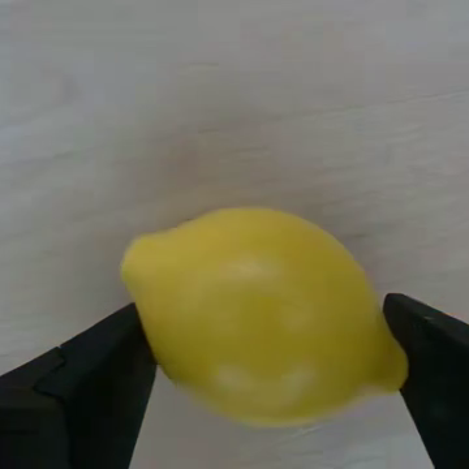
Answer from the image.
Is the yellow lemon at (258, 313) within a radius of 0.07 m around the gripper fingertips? yes
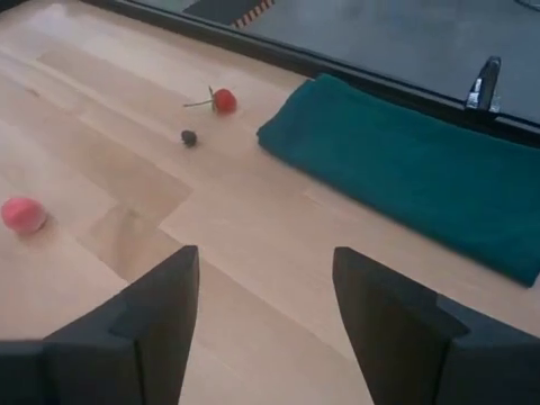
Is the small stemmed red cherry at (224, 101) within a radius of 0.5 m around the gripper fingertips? yes
